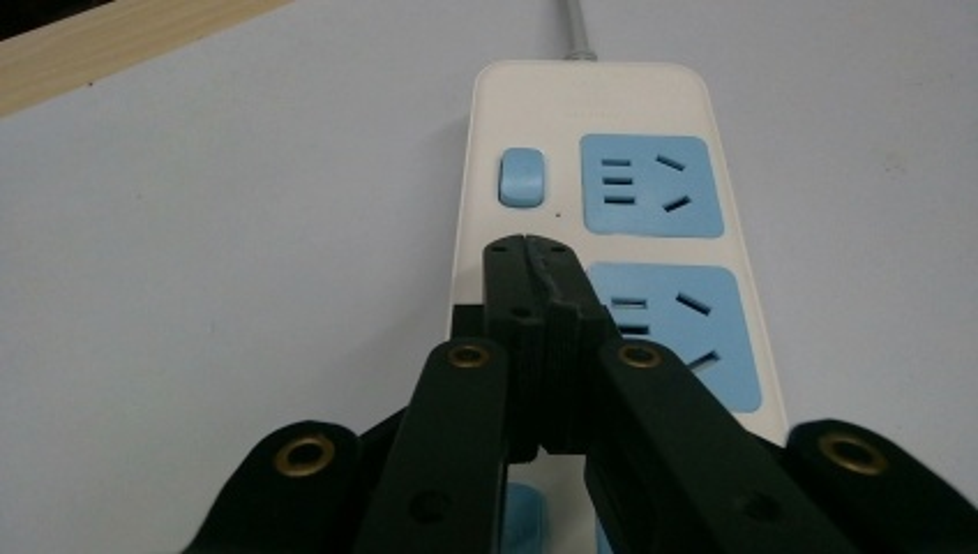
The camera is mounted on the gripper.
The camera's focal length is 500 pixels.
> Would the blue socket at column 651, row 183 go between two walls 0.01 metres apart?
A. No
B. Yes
A.
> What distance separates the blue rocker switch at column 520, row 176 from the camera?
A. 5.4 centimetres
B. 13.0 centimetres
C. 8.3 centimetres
B.
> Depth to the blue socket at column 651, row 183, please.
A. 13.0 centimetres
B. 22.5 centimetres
A.
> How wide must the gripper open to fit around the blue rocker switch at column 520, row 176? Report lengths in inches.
0.4 inches.
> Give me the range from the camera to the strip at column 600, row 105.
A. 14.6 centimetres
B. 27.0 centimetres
A.
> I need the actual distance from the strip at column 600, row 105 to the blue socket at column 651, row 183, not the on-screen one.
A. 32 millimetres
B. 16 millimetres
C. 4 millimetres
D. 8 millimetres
A.
